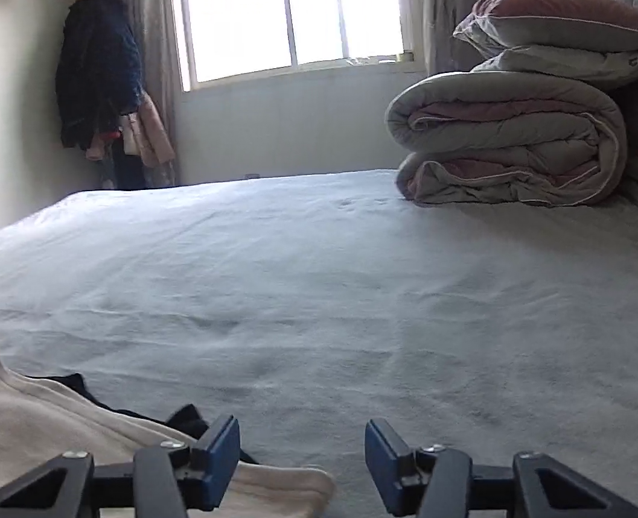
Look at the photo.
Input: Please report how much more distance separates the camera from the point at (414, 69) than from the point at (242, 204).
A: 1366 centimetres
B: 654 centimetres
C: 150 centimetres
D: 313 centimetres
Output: C
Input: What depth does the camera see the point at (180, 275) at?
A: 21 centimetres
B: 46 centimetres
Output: B
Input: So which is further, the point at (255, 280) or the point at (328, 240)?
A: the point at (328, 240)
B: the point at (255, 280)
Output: A
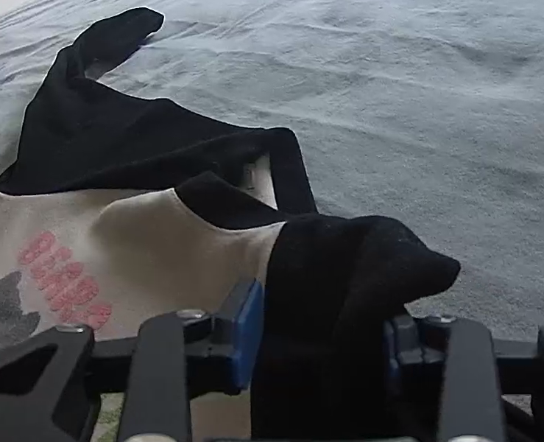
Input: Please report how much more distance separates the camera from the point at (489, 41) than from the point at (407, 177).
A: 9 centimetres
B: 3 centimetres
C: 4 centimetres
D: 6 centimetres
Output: A
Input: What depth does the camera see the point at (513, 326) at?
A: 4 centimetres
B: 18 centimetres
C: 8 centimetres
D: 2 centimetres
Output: B
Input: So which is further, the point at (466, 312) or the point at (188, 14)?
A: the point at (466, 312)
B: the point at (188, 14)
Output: B
